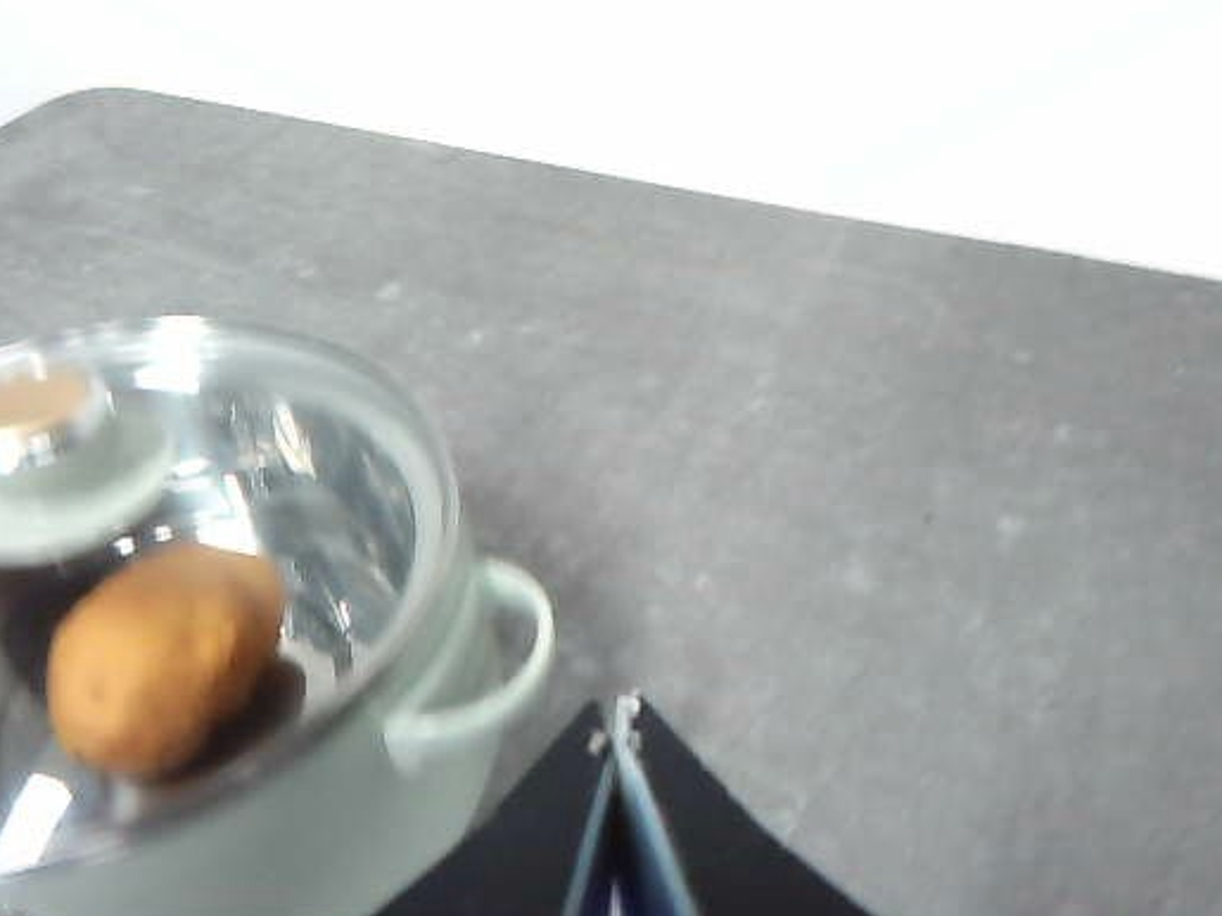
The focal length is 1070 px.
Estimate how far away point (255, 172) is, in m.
0.83
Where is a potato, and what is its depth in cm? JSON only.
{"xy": [162, 658], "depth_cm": 36.1}
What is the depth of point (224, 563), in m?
0.39
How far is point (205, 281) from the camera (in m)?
0.72
